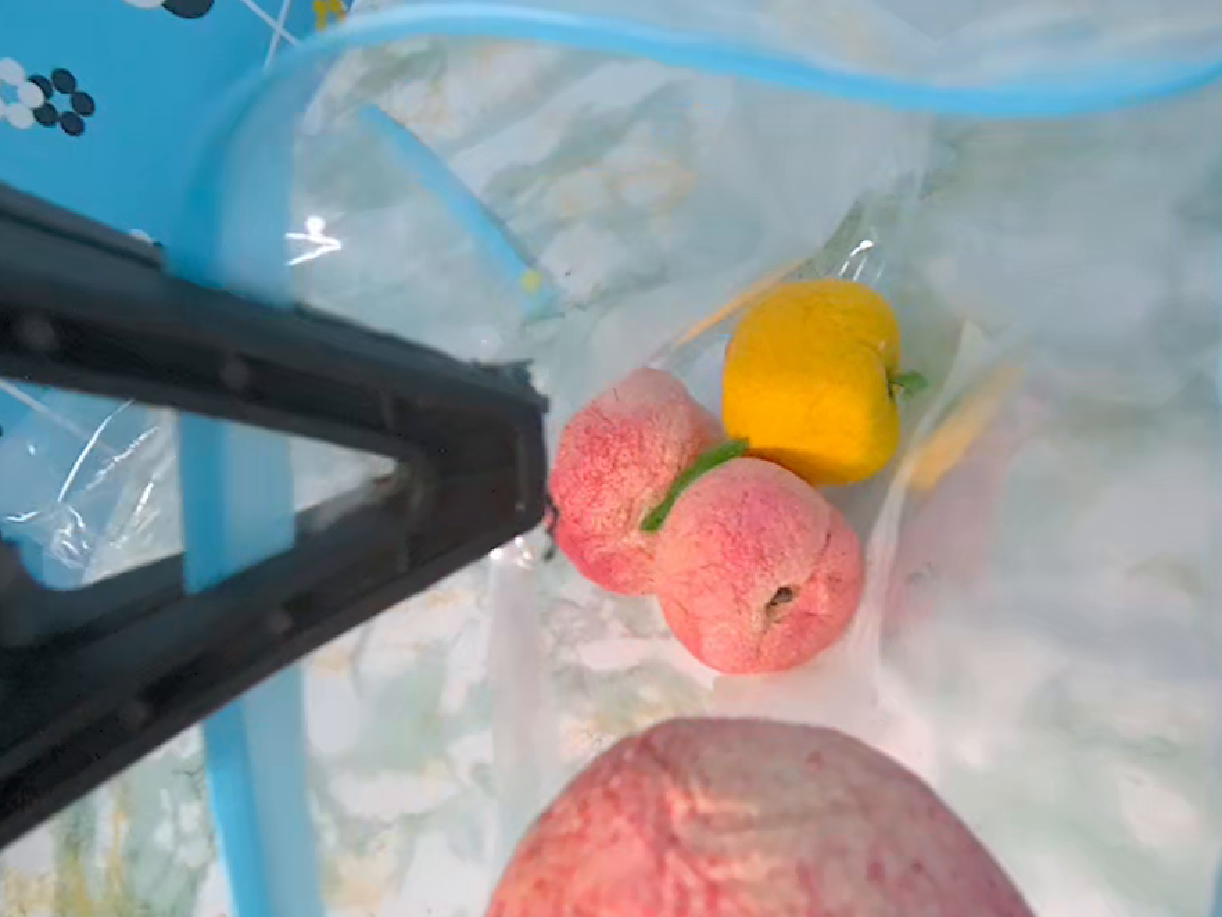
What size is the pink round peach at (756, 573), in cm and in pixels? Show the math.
Actual span ≈ 6.5 cm
Edge pixels: (677, 500), (832, 643)
Span in pixels = √((832 - 677)² + (643 - 500)²) = 211 px
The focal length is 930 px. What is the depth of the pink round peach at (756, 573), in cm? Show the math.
Distance from the camera = focal length · actual span / span in pixels = 930 · 6.5 / 211 = 28.6 cm
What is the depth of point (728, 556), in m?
0.278
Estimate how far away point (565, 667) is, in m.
0.377
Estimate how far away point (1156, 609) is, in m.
0.281
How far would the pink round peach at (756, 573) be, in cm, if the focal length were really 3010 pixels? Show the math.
Distance from the camera = focal length · actual span / span in pixels = 3010 · 6.5 / 211 = 92.7 cm
